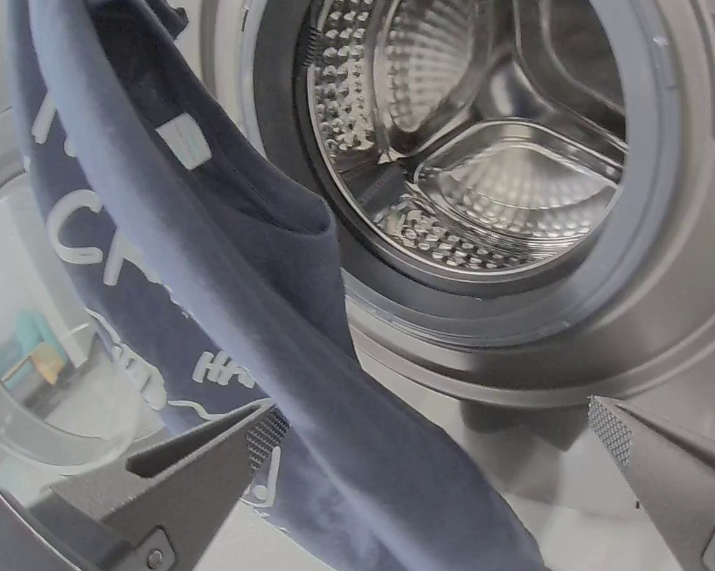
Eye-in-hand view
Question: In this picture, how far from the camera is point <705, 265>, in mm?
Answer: Roughly 95mm

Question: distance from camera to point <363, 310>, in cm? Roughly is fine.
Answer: Roughly 32cm

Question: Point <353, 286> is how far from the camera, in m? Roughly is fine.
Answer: Roughly 0.31m

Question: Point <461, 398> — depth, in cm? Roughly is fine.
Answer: Roughly 28cm

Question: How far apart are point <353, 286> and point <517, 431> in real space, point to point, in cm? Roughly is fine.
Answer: Roughly 21cm

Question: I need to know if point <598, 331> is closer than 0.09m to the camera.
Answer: No

